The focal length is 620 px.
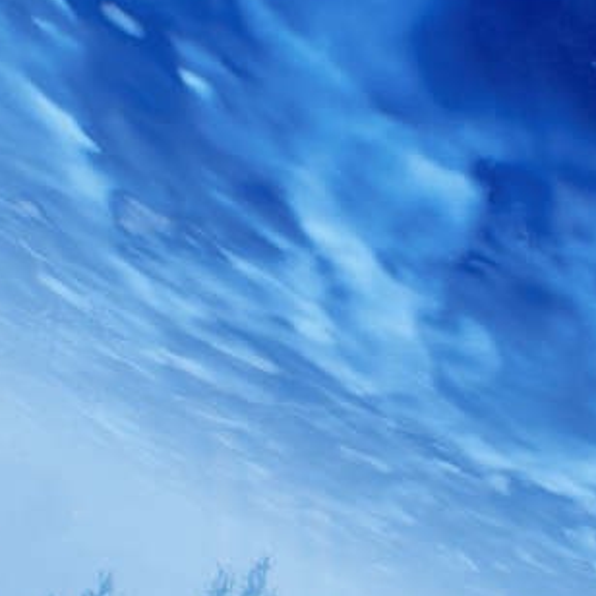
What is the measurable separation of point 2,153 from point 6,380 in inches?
1168

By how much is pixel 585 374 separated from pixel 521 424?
3.01 metres

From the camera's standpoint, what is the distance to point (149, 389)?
25910 mm

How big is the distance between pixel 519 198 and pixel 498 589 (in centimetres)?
2527

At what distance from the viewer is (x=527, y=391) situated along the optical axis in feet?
39.8

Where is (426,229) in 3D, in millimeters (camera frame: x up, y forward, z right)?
(1017, 9744, 2038)

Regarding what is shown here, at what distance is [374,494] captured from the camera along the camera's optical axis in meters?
23.6

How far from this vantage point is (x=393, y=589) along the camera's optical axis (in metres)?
41.8

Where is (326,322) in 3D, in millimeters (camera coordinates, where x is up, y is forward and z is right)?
(-611, 13799, 664)

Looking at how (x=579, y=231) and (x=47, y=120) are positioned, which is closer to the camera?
(x=579, y=231)

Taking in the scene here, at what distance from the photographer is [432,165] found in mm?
8657

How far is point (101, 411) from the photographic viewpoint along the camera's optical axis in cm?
3470

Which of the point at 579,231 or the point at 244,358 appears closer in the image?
the point at 579,231

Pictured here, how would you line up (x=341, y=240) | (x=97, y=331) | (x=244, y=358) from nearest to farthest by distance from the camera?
(x=341, y=240), (x=244, y=358), (x=97, y=331)

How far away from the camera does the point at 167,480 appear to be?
46495 mm

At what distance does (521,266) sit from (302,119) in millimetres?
3898

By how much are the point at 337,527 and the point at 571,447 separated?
2156 centimetres

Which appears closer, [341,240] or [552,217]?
[552,217]

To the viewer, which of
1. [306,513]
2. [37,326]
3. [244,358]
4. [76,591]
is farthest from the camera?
[76,591]

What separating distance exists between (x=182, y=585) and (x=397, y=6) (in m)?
61.6

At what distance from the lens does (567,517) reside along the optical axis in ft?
54.0

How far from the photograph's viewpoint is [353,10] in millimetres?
7438

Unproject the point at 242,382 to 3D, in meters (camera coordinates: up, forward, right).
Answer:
(-2.78, 19.71, -1.70)
